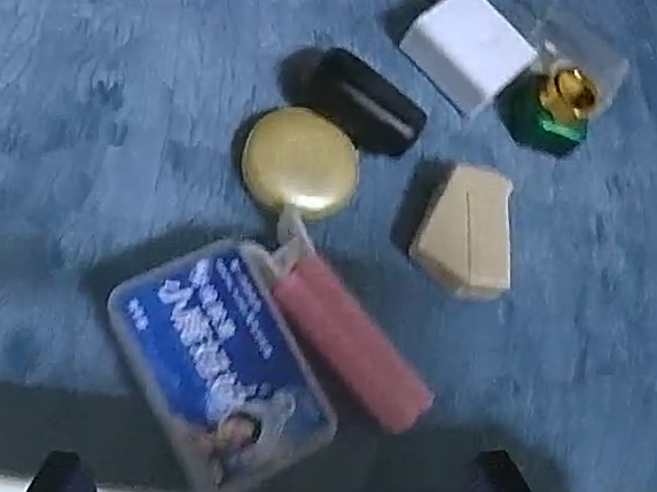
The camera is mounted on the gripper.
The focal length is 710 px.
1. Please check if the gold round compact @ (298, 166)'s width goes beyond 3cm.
Yes
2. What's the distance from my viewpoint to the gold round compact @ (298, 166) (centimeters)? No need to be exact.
30
